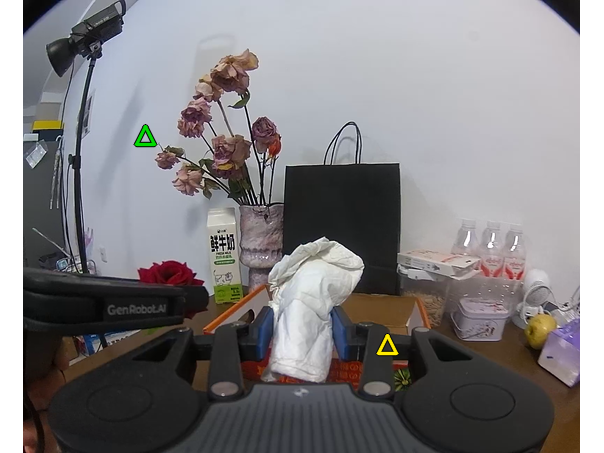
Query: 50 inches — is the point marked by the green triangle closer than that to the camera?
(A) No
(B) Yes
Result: B
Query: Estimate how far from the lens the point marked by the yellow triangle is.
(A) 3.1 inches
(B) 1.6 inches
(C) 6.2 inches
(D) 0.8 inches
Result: A
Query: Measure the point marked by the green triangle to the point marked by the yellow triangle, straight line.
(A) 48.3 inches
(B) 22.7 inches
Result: A
